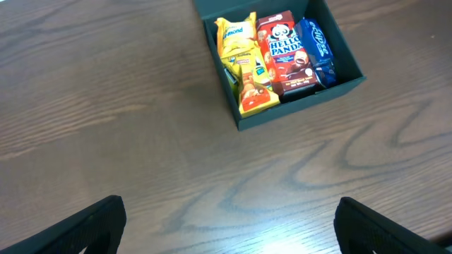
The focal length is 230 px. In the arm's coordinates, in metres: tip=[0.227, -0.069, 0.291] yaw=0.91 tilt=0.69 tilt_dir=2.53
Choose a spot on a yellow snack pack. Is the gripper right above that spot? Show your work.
Yellow snack pack: pixel (236, 34)
Where the gripper would land: (234, 188)
Error right in the image ≈ 0.003 m
Error up in the image ≈ 0.250 m
Image right, in the arm's axes = (cos(yaw), sin(yaw)) = (cos(0.91), sin(0.91)) = (0.614, 0.790)
Image up, in the arm's axes = (-sin(yaw), cos(yaw)) = (-0.790, 0.614)
Move = error right · image right + error up · image up = 0.003 · (0.614, 0.790) + 0.250 · (-0.790, 0.614) = (-0.196, 0.156) m
New position = tip + move = (0.227, -0.069) + (-0.196, 0.156) = (0.031, 0.087) m
Length of the move = √((-0.196)² + 0.156²) = 0.251 m
Lined up (within 0.02 m)? 0.251 ≥ 0.02, so no
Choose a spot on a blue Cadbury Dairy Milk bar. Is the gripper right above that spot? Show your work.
Blue Cadbury Dairy Milk bar: pixel (308, 30)
Where the gripper would land: (234, 188)
Error right in the image ≈ 0.121 m
Error up in the image ≈ 0.253 m
Image right, in the arm's axes = (cos(yaw), sin(yaw)) = (cos(0.91), sin(0.91)) = (0.614, 0.790)
Image up, in the arm's axes = (-sin(yaw), cos(yaw)) = (-0.790, 0.614)
Move = error right · image right + error up · image up = 0.121 · (0.614, 0.790) + 0.253 · (-0.790, 0.614) = (-0.126, 0.251) m
New position = tip + move = (0.227, -0.069) + (-0.126, 0.251) = (0.101, 0.182) m
Length of the move = √((-0.126)² + 0.251²) = 0.281 m
Lined up (within 0.02 m)? 0.281 ≥ 0.02, so no
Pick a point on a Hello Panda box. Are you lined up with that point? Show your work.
Hello Panda box: pixel (287, 60)
Where the gripper would land: (234, 188)
Error right in the image ≈ 0.088 m
Error up in the image ≈ 0.208 m
Image right, in the arm's axes = (cos(yaw), sin(yaw)) = (cos(0.91), sin(0.91)) = (0.614, 0.790)
Image up, in the arm's axes = (-sin(yaw), cos(yaw)) = (-0.790, 0.614)
Move = error right · image right + error up · image up = 0.088 · (0.614, 0.790) + 0.208 · (-0.790, 0.614) = (-0.110, 0.197) m
New position = tip + move = (0.227, -0.069) + (-0.110, 0.197) = (0.117, 0.128) m
Length of the move = √((-0.110)² + 0.197²) = 0.226 m
Lined up (within 0.02 m)? 0.226 ≥ 0.02, so no
